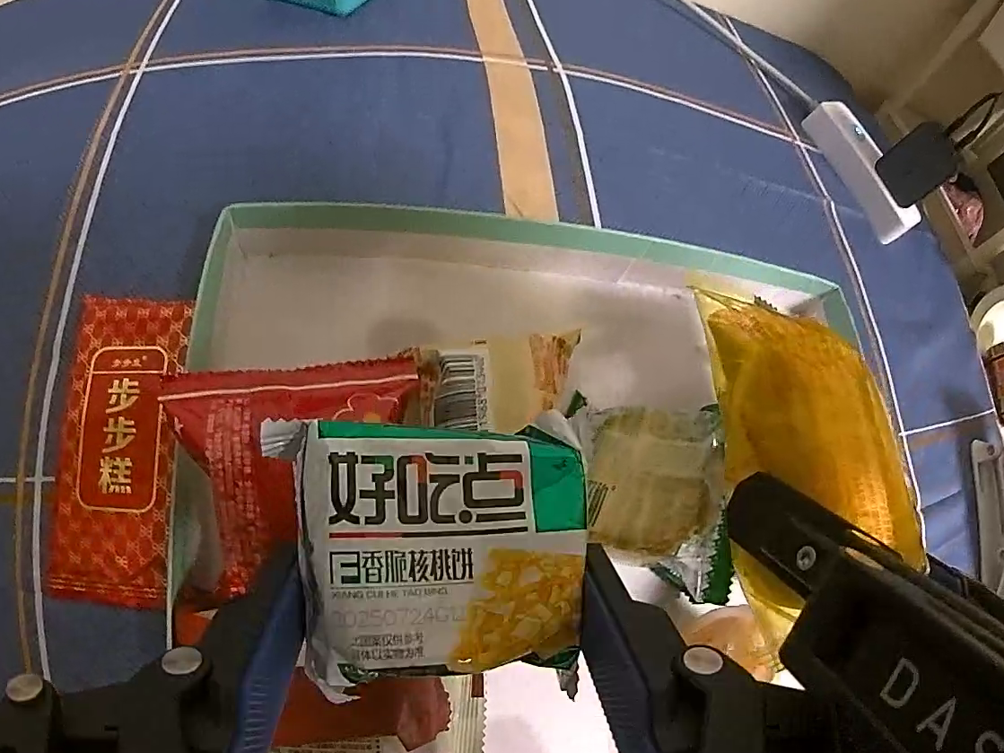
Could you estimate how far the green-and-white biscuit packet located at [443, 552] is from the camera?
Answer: approx. 0.106 meters
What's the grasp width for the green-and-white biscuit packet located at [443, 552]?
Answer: approx. 0.058 meters
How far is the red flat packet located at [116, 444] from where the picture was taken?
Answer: approx. 0.170 meters
